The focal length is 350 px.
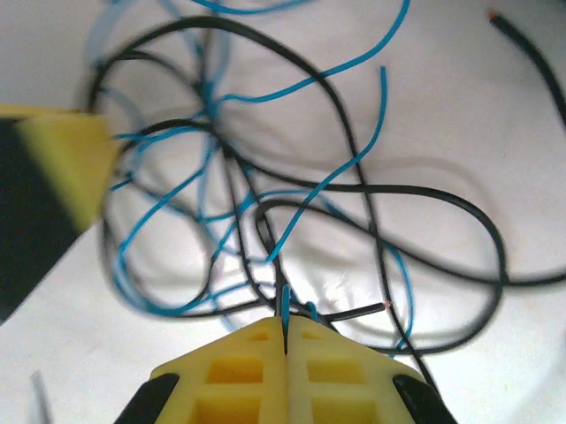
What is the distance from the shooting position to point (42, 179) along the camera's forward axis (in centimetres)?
9.4

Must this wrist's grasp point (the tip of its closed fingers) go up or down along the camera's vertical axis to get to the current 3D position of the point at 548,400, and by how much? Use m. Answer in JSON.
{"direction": "down", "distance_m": 0.048}

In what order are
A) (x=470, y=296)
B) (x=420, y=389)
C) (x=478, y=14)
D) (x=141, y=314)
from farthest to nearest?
(x=141, y=314), (x=470, y=296), (x=478, y=14), (x=420, y=389)

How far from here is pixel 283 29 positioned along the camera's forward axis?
13.2 centimetres

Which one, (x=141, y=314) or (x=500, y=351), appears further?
(x=141, y=314)

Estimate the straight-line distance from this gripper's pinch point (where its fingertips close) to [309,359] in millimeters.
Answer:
24

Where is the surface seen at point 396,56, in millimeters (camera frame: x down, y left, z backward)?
(-57, -42, -126)

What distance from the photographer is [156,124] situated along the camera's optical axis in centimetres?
15.3

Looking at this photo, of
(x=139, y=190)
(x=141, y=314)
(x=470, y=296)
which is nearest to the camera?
(x=470, y=296)

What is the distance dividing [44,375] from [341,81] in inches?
9.54

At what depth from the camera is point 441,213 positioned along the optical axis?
0.452 feet

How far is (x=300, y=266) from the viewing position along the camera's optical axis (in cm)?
15.7

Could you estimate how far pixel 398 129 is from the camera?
133mm

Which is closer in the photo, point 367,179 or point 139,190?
point 367,179

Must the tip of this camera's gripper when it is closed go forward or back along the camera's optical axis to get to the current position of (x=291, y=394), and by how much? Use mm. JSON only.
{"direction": "back", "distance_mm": 35}

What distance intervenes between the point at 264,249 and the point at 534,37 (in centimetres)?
12.7

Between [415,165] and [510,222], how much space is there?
0.140 feet

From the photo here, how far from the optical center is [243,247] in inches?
6.31

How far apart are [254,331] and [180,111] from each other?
105 mm

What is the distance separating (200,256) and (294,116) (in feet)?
0.261

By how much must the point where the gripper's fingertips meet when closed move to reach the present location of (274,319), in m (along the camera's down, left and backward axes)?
(-0.006, 0.003, 0.005)

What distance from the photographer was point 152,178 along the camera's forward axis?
161mm

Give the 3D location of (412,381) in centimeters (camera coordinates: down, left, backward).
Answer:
(3.0, -2.4, -6.2)

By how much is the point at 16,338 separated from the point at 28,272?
0.519 ft

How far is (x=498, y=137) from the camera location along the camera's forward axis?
0.126m

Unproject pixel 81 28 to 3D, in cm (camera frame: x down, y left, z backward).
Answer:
(-7.9, 8.6, -14.9)

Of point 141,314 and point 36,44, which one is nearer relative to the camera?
point 36,44
